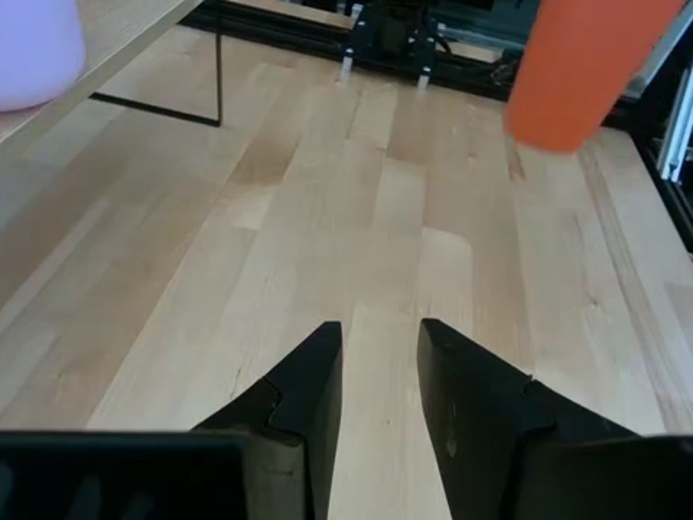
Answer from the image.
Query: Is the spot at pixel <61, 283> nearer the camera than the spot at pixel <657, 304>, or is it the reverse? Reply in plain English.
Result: Closer: the spot at pixel <61, 283>
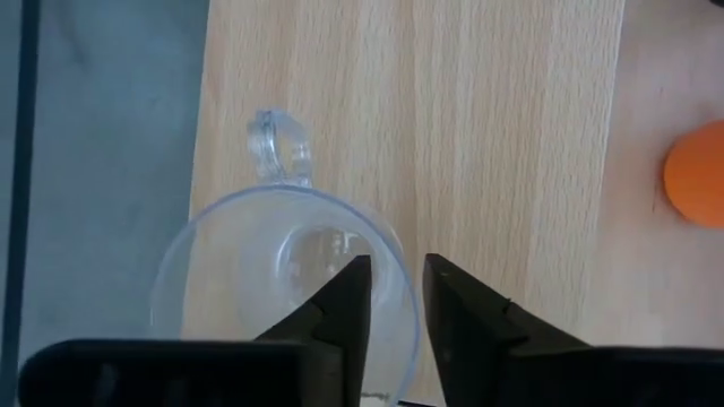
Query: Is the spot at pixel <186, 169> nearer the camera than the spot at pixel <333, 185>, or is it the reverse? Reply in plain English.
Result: Closer: the spot at pixel <333, 185>
